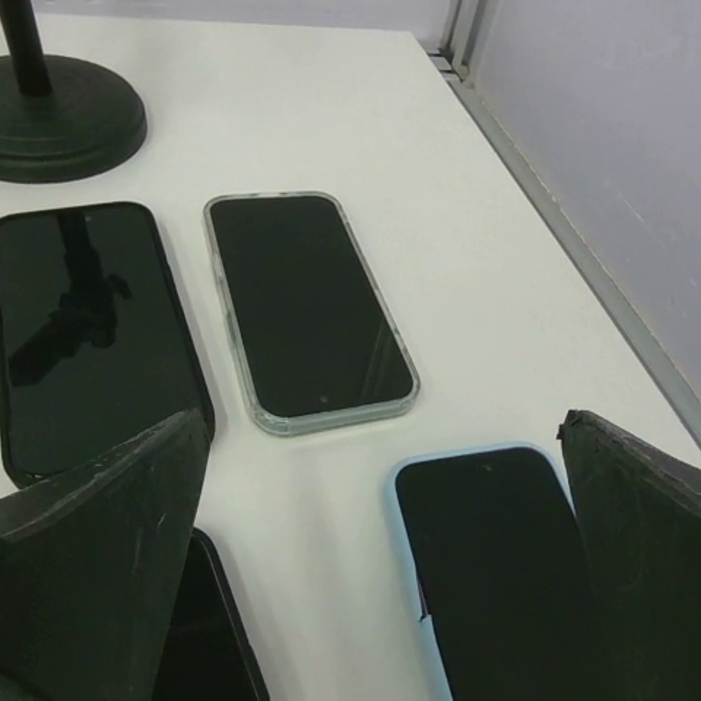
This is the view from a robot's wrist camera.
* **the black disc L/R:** left
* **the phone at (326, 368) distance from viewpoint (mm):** 277
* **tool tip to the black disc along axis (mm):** 216
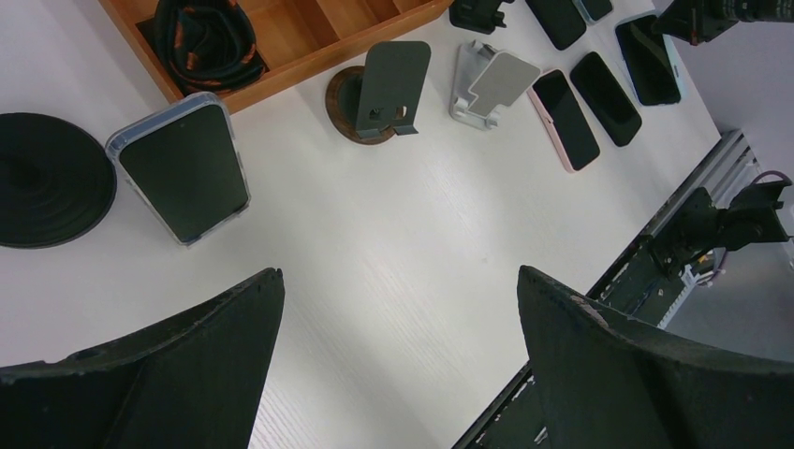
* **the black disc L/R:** left
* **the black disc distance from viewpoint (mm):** 331
